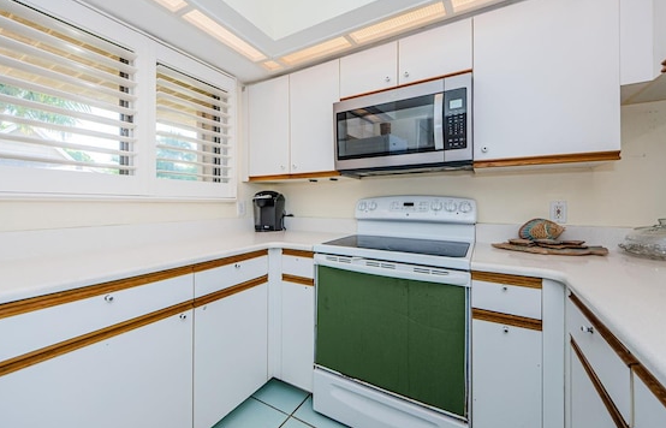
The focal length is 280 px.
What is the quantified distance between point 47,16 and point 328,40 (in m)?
1.34

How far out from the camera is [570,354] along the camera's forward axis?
3.46ft

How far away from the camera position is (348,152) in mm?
1750

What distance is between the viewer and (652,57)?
44.5 inches

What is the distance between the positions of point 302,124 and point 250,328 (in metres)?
1.37

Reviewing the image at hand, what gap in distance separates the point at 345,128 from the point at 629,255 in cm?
153

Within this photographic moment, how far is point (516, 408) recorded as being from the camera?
3.84 feet

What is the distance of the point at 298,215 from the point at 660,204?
7.10 ft

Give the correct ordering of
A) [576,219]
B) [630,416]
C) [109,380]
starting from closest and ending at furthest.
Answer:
[630,416]
[109,380]
[576,219]

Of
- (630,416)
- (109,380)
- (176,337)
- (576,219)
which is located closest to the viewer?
(630,416)

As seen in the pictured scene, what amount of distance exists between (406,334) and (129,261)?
1284 mm

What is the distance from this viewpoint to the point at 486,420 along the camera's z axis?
1.22m

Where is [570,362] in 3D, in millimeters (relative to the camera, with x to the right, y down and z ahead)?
(868, 541, 1053)

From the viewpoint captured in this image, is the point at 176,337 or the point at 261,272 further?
the point at 261,272

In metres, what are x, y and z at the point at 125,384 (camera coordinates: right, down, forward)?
(-0.79, 0.64, 1.09)

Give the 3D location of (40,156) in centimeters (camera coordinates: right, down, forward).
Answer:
(-128, -25, 123)

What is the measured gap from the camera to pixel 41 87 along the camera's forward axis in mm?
1205

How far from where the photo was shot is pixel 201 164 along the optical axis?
6.31 ft

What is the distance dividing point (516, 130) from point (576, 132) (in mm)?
229

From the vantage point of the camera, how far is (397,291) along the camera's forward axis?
54.3 inches

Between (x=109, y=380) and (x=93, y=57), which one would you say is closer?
(x=109, y=380)

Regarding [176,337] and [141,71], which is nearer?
[176,337]

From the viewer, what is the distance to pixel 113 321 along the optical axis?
104 centimetres
